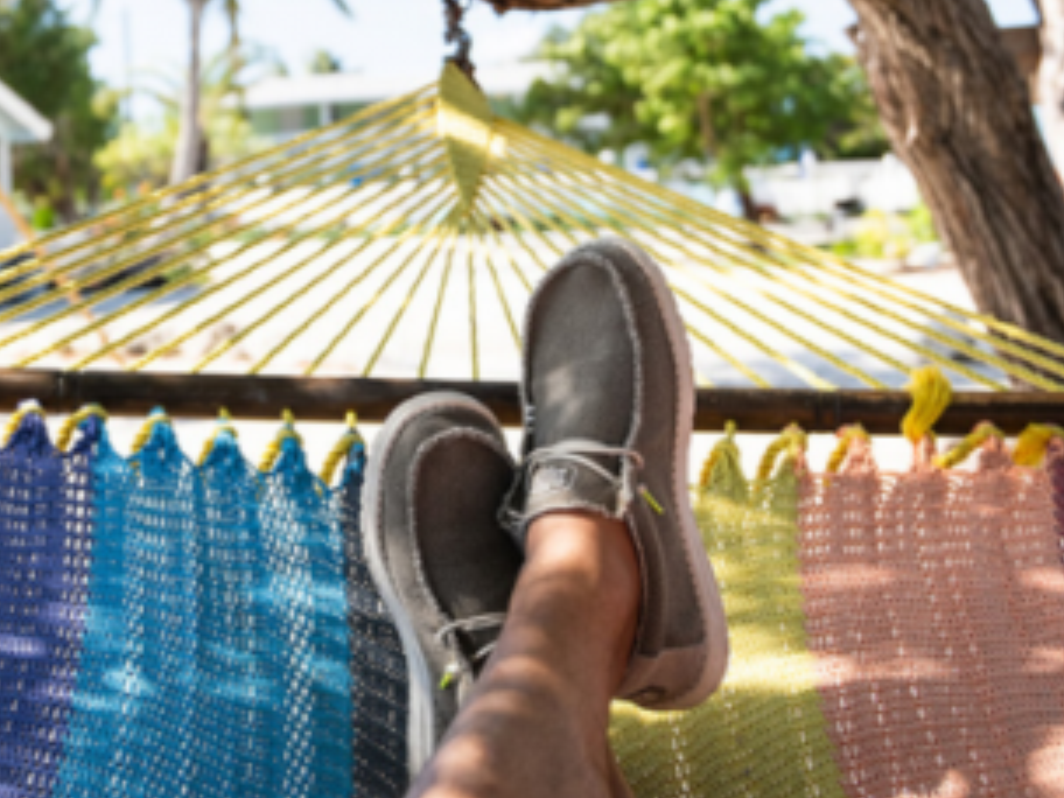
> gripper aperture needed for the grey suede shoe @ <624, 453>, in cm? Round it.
approx. 11 centimetres
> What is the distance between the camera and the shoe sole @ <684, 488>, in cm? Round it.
approx. 108 centimetres
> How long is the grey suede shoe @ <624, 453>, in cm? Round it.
approx. 28 centimetres
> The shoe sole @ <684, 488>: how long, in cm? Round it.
approx. 26 centimetres
